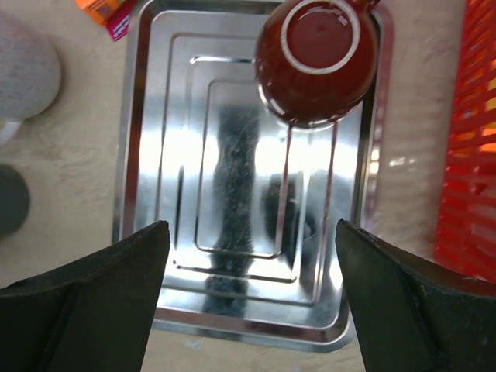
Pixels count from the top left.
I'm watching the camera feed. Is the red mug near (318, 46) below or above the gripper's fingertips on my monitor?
above
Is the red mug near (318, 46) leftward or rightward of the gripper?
right
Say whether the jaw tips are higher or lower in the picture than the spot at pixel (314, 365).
higher
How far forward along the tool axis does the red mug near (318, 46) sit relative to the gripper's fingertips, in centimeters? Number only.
14
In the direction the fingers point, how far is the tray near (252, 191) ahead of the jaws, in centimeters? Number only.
12
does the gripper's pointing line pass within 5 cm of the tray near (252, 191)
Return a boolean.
false
